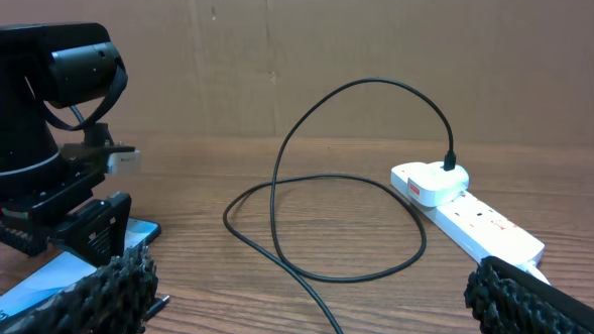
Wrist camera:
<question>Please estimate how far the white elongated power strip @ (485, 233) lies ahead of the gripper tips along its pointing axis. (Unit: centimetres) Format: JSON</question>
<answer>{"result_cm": 19.8}</answer>
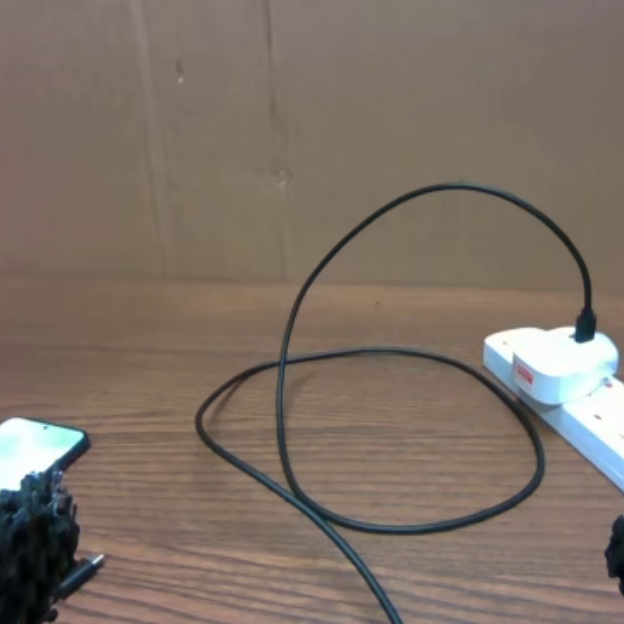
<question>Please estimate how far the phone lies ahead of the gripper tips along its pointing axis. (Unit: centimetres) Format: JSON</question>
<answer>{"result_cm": 23.6}</answer>
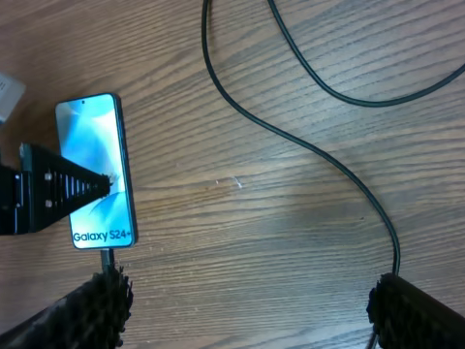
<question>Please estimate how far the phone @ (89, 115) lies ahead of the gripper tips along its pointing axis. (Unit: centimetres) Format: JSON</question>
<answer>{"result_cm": 24.2}</answer>
